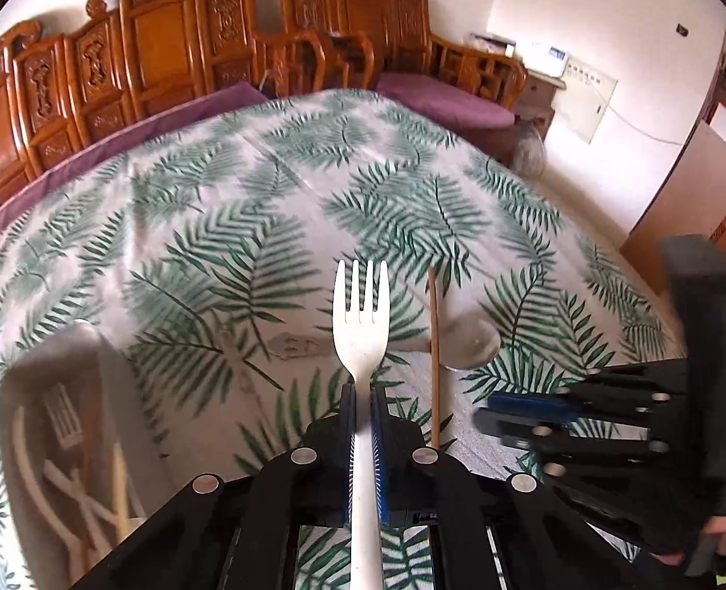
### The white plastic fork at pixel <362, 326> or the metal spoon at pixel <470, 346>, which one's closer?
white plastic fork

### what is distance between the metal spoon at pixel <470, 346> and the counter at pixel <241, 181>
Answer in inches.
12

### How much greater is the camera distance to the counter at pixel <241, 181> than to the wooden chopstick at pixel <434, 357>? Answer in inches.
4

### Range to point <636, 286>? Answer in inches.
12

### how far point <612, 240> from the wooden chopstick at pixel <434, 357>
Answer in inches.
67

